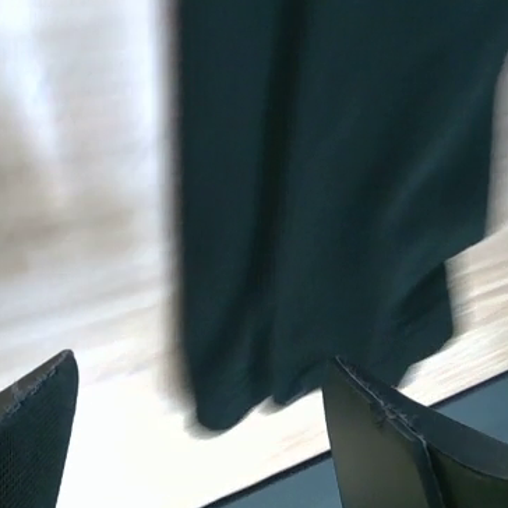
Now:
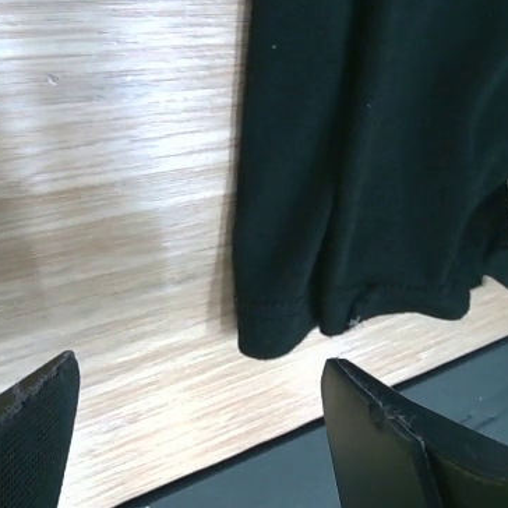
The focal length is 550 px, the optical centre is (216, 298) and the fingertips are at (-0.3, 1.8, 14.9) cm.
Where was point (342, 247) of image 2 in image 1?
[279, 332]
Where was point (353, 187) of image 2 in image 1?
[283, 287]
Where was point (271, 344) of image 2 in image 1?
[220, 415]
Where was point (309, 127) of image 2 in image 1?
[237, 237]
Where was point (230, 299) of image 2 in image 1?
[181, 379]
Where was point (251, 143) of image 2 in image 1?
[187, 254]
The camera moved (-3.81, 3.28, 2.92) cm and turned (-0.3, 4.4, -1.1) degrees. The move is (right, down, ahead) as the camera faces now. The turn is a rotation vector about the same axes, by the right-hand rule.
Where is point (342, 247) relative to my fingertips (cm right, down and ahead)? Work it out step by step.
In image 1: (279, 332)
Lens distortion: small
With the camera's turn undone = (279, 332) rotated by (0.3, -4.4, 1.1) degrees = (236, 330)
Shift in x = 236 - 342 = -106 px
Pixels from centre = 236 - 216 = 20 px
Depth = (focal length * move right - pixels from centre * move ahead) / shift = (550 * (-3.81) - 20 * 2.92) / (-106) = (-2095.5 - 58.4) / (-106) = -2153.9 / (-106) = 20.3 cm
Right of the camera = (x - centre x) * depth / focal length = (342 - 216) * 20.3 / 550 = 4.7 cm
Down from the camera = (y - centre y) * depth / focal length = (247 - 298) * 20.3 / 550 = -1.9 cm
From the fingertips = (right, down, depth) - fingertips = (4.7, -1.9, 20.3) - (-0.3, 1.8, 14.9) = (5.0, -3.7, 5.4) cm
Would closing now pinch that exact spot? no
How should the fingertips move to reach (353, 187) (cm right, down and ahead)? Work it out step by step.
In image 1: (283, 287)
Lens distortion: small
With the camera's turn undone = (283, 287) rotated by (0.3, -4.4, 1.1) degrees = (241, 285)
Shift in x = 241 - 353 = -112 px
Pixels from centre = 241 - 216 = 25 px
Depth = (focal length * move right - pixels from centre * move ahead) / shift = (550 * (-3.81) - 25 * 2.92) / (-112) = (-2095.5 - 73) / (-112) = -2168.5 / (-112) = 19.4 cm
Right of the camera = (x - centre x) * depth / focal length = (353 - 216) * 19.4 / 550 = 4.8 cm
Down from the camera = (y - centre y) * depth / focal length = (187 - 298) * 19.4 / 550 = -3.9 cm
From the fingertips = (right, down, depth) - fingertips = (4.8, -3.9, 19.4) - (-0.3, 1.8, 14.9) = (5.1, -5.7, 4.5) cm
Would closing now pinch that exact spot? no
